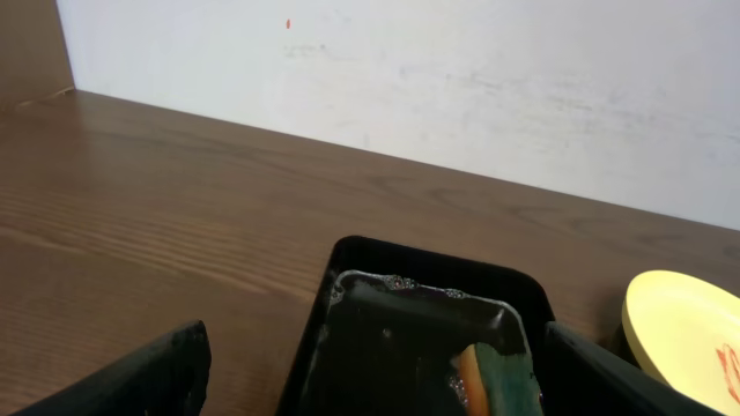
(1) Tell me the sideways offset of the yellow plate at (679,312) relative to the end effector. Measure in inches. Leave out the unit. Count right as positive.
Solution: +11.7
(2) How far should the end effector advance along its axis to be level with the yellow plate in inches? Leave out the unit.
Solution: 8.2
